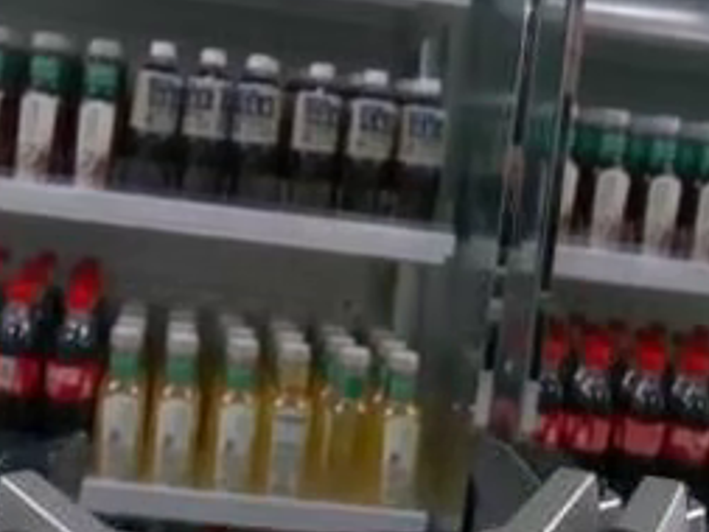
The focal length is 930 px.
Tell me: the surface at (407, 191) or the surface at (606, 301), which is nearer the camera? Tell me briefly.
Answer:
It's the surface at (407, 191).
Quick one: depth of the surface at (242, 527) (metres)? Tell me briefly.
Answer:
Around 1.20 m.
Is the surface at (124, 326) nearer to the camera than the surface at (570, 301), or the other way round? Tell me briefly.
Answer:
Going with the surface at (124, 326).
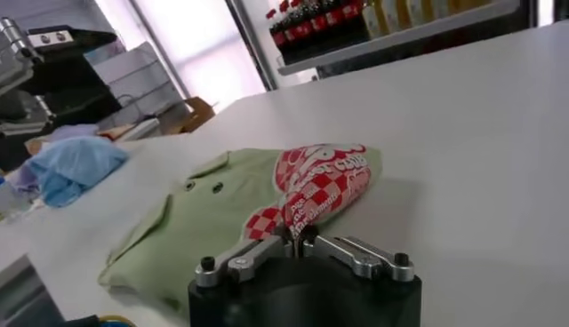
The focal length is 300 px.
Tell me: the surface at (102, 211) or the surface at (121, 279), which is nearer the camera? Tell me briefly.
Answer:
It's the surface at (121, 279).
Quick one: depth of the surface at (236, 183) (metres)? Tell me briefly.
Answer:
Around 0.39 m.
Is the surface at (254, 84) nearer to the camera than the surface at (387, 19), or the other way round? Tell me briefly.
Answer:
Going with the surface at (387, 19).
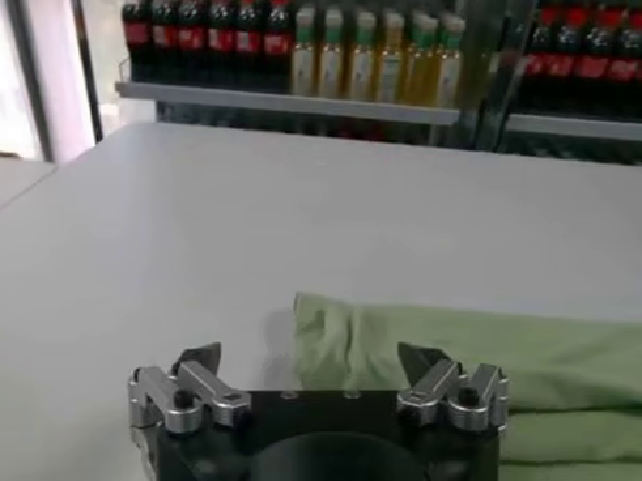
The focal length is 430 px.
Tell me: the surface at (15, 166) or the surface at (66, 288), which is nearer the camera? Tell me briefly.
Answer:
It's the surface at (66, 288).
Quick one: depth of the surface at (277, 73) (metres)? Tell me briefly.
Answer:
Around 1.10 m.
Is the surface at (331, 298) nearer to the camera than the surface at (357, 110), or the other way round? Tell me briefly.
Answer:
Going with the surface at (331, 298).
